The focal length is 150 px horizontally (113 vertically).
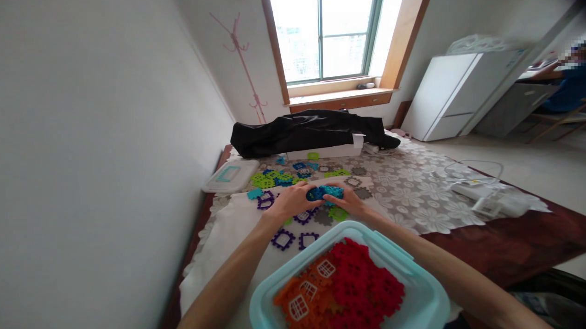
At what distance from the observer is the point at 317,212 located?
0.45m

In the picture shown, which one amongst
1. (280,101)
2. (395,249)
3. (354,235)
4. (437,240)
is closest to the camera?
(395,249)

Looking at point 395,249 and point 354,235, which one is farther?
point 354,235

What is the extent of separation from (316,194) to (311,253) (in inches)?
7.45

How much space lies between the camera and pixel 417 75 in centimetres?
175.6

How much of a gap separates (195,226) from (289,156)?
483 millimetres

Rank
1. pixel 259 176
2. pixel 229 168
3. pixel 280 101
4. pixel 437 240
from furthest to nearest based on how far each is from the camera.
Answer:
pixel 280 101 → pixel 229 168 → pixel 259 176 → pixel 437 240

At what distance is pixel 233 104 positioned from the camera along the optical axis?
4.820 feet

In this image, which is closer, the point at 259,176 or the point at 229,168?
the point at 259,176

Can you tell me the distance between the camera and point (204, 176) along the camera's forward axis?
0.68m

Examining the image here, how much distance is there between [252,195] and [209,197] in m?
0.19

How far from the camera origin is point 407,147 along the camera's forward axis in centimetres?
70.7

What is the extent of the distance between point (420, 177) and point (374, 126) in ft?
1.04

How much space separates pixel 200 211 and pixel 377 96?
8.119 ft

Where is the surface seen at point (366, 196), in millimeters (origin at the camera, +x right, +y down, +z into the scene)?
(244, 140, 478)

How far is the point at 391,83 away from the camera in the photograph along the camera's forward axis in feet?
6.21

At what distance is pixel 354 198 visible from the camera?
39.5 cm

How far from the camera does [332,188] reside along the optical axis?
16.68 inches

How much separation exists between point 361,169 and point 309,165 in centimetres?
22.2

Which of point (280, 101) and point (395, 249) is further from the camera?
point (280, 101)

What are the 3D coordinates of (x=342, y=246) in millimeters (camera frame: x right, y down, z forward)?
(114, 247, 335)

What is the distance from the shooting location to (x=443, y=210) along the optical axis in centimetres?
40.9

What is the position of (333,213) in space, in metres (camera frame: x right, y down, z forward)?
(0.123, 0.195, 0.439)
